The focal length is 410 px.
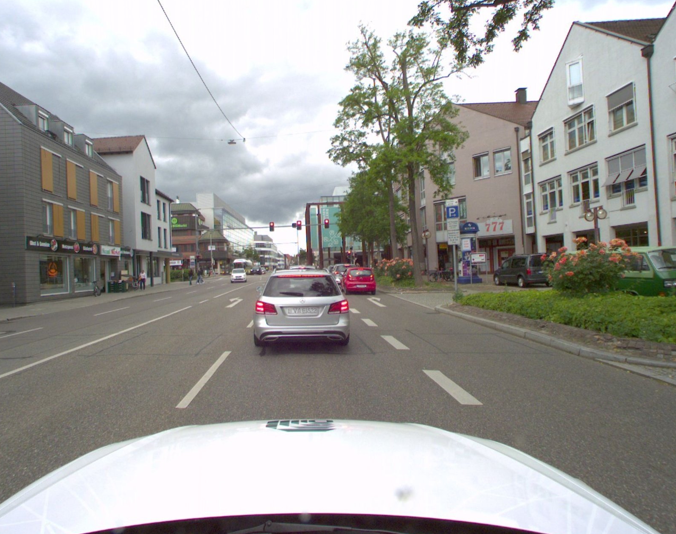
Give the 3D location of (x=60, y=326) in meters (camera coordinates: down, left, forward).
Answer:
(1.68, 7.95, 10.96)

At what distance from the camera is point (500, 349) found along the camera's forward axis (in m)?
7.64

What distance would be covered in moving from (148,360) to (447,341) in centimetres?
556

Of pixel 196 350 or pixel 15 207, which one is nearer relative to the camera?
pixel 196 350

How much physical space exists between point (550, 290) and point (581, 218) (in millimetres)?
18805

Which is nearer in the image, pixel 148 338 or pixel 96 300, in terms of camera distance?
pixel 148 338

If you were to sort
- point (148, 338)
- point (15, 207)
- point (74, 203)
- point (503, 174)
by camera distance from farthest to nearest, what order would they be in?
point (503, 174) > point (74, 203) > point (15, 207) > point (148, 338)

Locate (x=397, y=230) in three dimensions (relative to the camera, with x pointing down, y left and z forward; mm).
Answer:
(-3133, -4916, 36369)

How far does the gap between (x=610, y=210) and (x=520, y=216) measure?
11.0 meters

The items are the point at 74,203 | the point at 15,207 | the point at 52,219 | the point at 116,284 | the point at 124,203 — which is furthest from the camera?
the point at 124,203

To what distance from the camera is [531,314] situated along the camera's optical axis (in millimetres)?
10057

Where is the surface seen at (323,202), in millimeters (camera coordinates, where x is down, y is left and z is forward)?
(-11807, 3224, 76027)

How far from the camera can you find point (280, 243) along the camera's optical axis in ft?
249

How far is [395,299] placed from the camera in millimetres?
18907

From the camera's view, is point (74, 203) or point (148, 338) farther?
point (74, 203)

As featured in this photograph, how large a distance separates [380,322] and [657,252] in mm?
7913

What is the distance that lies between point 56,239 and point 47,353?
59.6ft

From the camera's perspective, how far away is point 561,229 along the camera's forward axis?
96.7ft

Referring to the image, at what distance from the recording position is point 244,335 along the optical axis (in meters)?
8.94

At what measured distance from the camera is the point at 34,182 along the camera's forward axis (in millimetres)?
19808

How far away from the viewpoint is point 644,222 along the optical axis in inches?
954

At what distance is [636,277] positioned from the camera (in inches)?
489

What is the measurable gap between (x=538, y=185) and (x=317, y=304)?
29344 millimetres
